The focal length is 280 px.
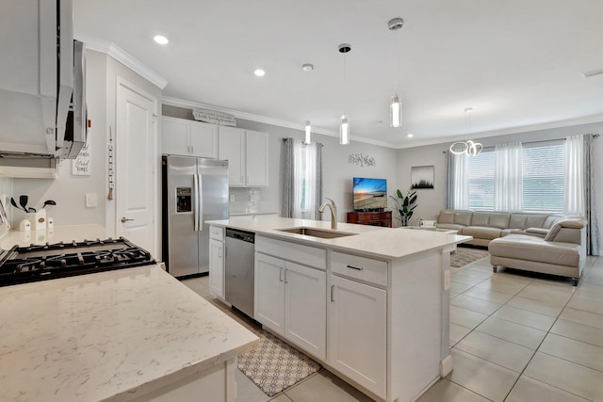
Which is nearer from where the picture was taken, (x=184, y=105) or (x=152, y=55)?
(x=152, y=55)

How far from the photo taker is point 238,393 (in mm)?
1693

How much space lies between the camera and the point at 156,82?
344 centimetres

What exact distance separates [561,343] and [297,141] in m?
4.76

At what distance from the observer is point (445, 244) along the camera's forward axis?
1.76 metres

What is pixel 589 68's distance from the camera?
3.16 m

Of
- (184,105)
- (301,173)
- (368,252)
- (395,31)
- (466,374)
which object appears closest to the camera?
(368,252)

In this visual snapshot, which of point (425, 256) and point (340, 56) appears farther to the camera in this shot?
point (340, 56)

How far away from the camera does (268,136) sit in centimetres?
506

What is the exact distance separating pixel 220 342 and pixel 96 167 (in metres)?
2.78

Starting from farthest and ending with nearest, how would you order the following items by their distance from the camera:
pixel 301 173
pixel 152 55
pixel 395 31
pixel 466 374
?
pixel 301 173, pixel 152 55, pixel 395 31, pixel 466 374

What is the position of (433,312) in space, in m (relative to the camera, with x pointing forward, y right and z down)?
(1.77, 0.83, 0.70)

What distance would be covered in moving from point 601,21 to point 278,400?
12.3ft

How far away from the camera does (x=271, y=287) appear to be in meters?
2.28

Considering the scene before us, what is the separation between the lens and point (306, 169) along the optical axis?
5.96 m

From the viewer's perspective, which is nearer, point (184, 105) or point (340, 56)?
point (340, 56)

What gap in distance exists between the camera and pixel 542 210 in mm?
5875

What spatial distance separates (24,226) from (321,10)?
2.78 metres

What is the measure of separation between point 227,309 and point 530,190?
657 cm

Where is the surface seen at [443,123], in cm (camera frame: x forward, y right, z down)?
(576, 291, -158)

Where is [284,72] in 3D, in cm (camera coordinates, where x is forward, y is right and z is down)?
(332, -21, -151)

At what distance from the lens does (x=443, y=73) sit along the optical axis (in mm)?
3320

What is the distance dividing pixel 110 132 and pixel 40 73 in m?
2.68
